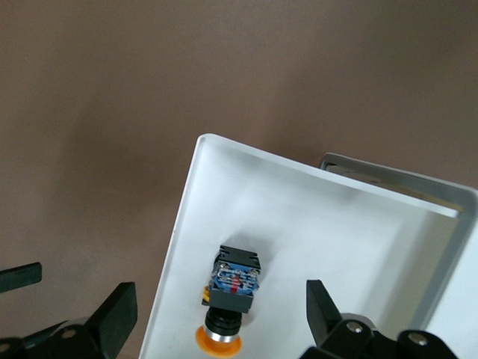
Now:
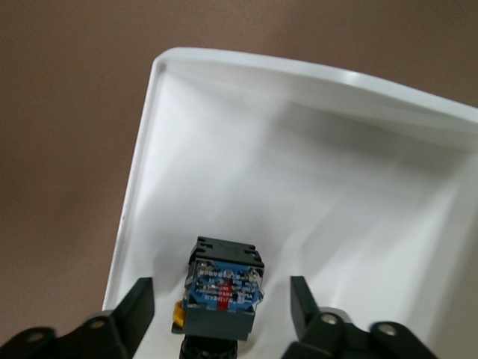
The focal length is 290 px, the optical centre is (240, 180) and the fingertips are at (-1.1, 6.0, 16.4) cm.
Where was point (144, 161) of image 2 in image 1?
[189, 196]
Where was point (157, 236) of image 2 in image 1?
[195, 243]
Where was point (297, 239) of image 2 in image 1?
[287, 251]
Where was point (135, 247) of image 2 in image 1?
[180, 249]
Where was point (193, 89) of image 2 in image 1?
[223, 152]
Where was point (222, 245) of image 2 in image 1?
[236, 252]
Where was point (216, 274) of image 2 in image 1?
[230, 271]
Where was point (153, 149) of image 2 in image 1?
[195, 189]
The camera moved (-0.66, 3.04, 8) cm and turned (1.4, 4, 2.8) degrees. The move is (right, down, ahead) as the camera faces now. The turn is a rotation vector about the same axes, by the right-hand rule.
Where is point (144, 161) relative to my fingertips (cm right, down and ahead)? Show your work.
Same point in image 1: (189, 196)
Lens distortion: small
Without the rotation = (189, 196) rotated by (-1.4, -4, -2.8) degrees = (169, 206)
Disparity in y = 206 - 161 = 45 px
Pixels from centre = 206 - 180 = 26 px
Depth = (focal length * move down - pixels from centre * move ahead) / disparity = (290 * 3.04 - 26 * 8) / 45 = (881.6 - 208) / 45 = 673.6 / 45 = 15.0 cm
Right of the camera = (x - centre x) * depth / focal length = (144 - 240) * 15.0 / 290 = -5.0 cm
Down from the camera = (y - centre y) * depth / focal length = (161 - 180) * 15.0 / 290 = -1.0 cm
Offset = (right, down, depth) - fingertips = (-5.0, -1.0, 15.0) - (-1.1, 6.0, 16.4) = (-3.9, -7.0, -1.4) cm
Is that point where the fingertips would close? no
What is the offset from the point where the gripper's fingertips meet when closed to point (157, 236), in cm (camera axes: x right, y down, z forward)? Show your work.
Same point in image 1: (195, 243)
Lens distortion: small
Without the rotation = (195, 243) rotated by (-1.4, -4, -2.8) degrees = (177, 254)
Disparity in x = 177 - 157 = 20 px
Pixels from centre = 177 - 240 = -63 px
Depth = (focal length * move right - pixels from centre * move ahead) / disparity = (290 * (-0.66) - (-63) * 8) / 20 = (-191.4 - (-504)) / 20 = 312.6 / 20 = 15.6 cm
Right of the camera = (x - centre x) * depth / focal length = (157 - 240) * 15.6 / 290 = -4.5 cm
Down from the camera = (y - centre y) * depth / focal length = (236 - 180) * 15.6 / 290 = 3.0 cm
Offset = (right, down, depth) - fingertips = (-4.5, 3.0, 15.6) - (-1.1, 6.0, 16.4) = (-3.4, -3.0, -0.8) cm
Is that point where the fingertips would close? no
